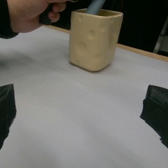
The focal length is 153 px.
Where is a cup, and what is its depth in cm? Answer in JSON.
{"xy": [94, 38], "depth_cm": 27.9}
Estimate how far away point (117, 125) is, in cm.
20.3
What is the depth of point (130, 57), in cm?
39.8
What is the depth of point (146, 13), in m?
1.48
